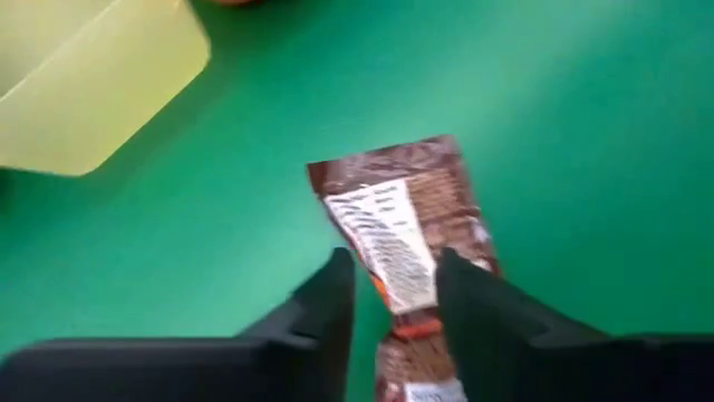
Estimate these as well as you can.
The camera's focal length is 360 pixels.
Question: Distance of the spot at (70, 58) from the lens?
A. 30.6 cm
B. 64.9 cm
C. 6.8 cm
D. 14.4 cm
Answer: D

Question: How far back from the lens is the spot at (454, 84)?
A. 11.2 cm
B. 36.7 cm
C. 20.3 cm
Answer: C

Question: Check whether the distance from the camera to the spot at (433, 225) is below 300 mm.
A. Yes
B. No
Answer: A

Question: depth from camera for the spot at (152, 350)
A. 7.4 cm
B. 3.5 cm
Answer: B

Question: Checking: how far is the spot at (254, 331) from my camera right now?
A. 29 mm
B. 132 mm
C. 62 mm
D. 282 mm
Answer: C

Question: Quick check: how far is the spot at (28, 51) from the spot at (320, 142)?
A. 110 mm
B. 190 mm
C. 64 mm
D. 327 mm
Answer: B

